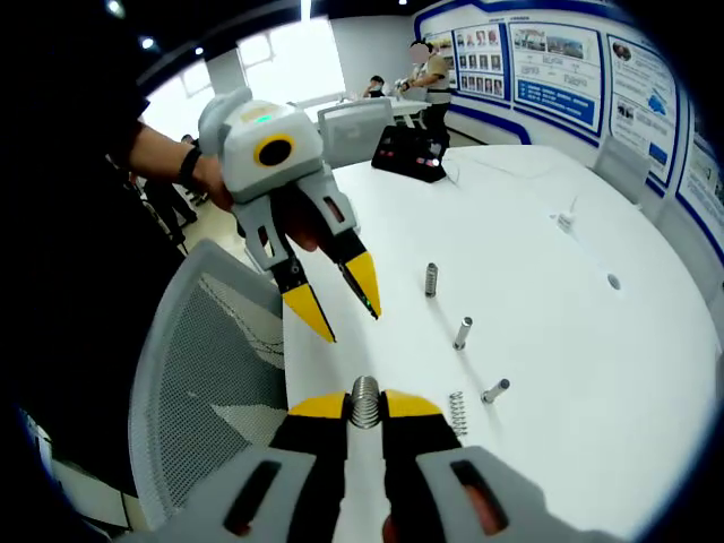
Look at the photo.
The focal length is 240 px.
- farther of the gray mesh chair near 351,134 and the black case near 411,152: The gray mesh chair
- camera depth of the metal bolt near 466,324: 233 mm
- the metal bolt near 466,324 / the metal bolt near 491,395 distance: 84 mm
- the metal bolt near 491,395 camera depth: 203 mm
